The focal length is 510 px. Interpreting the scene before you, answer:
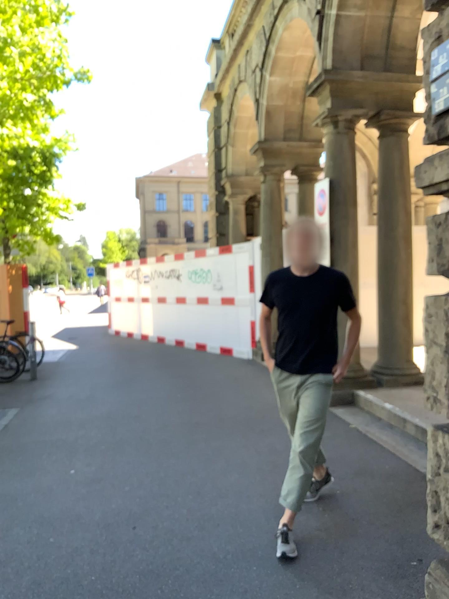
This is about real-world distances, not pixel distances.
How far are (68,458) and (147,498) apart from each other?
1169mm

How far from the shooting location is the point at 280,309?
9.75 ft

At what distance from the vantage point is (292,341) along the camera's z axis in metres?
2.93

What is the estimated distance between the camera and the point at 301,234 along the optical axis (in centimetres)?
283

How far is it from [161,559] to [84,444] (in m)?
2.19

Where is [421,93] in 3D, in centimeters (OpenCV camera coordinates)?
(72, -75, 187)

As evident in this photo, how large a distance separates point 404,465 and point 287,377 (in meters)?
1.59

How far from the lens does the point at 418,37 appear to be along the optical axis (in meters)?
1.88

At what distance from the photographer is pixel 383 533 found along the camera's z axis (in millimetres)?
2867

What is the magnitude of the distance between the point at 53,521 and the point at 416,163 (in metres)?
2.92

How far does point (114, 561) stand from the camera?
8.84 feet

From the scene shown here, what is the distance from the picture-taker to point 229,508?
3.25 m

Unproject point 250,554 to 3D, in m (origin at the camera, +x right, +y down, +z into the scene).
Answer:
(0.13, 1.37, 2.69)

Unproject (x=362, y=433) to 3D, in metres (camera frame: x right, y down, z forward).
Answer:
(1.25, 1.23, 4.60)

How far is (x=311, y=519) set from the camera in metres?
3.03

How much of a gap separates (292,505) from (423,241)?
158 centimetres

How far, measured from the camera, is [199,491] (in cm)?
354
